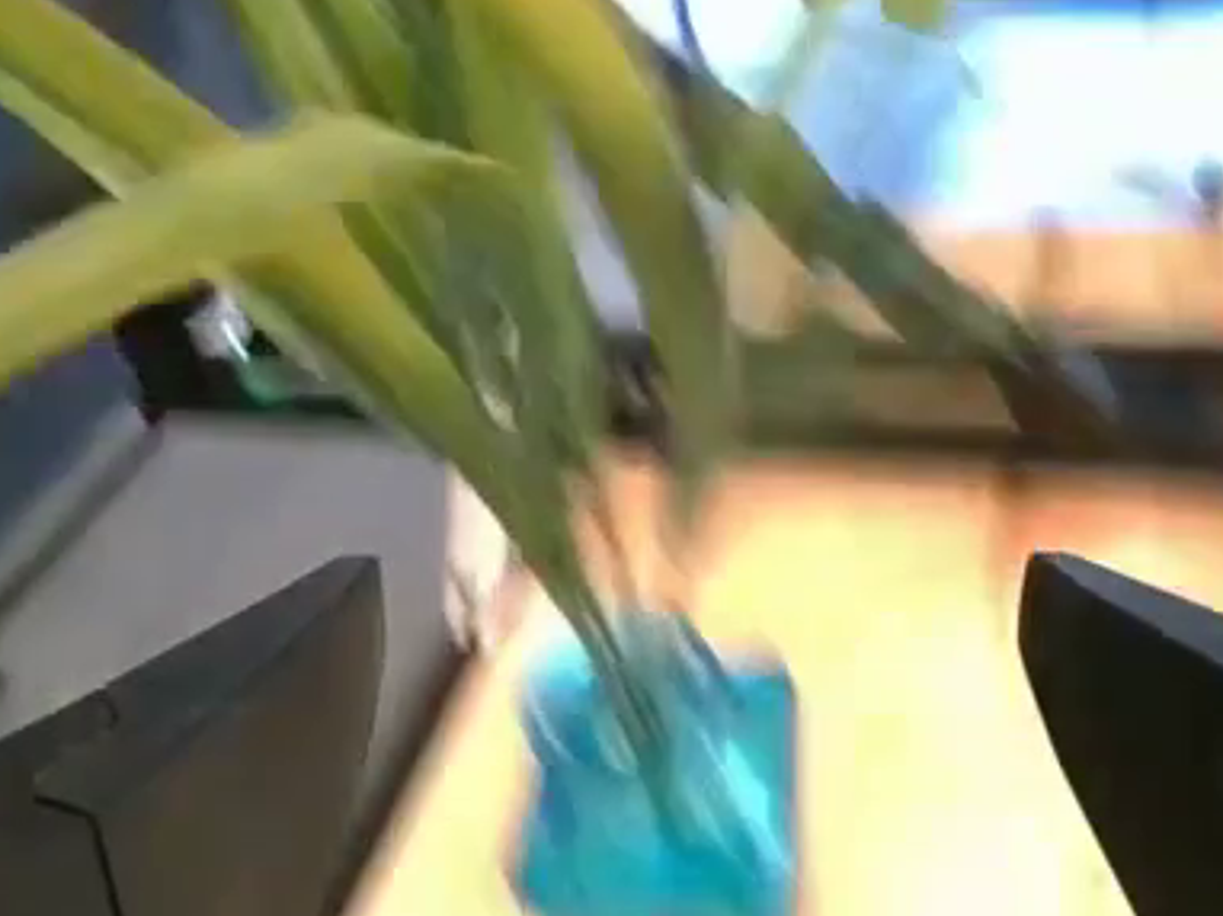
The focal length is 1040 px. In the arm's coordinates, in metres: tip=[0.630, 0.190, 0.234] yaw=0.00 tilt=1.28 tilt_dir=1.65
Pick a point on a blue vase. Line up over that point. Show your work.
Blue vase: pixel (664, 783)
Spot straight below the gripper: below the image
Error right in the image ≈ -0.031 m
Error up in the image ≈ 0.061 m
Image right, in the arm's axes = (cos(yaw), sin(yaw)) = (cos(0.00), sin(0.00)) = (1.000, 0.000)
Image up, in the arm's axes = (-sin(yaw), cos(yaw)) = (0.000, 1.000)
Move = error right · image right + error up · image up = -0.031 · (1.000, 0.000) + 0.061 · (0.000, 1.000) = (-0.031, 0.061) m
Goal = tip + move = (0.630, 0.190) + (-0.031, 0.061) = (0.599, 0.251) m
Length of the move = √((-0.031)² + 0.061²) = 0.068 m
Lined up before the move (within 0.02 m)? 0.068 ≥ 0.02, so no
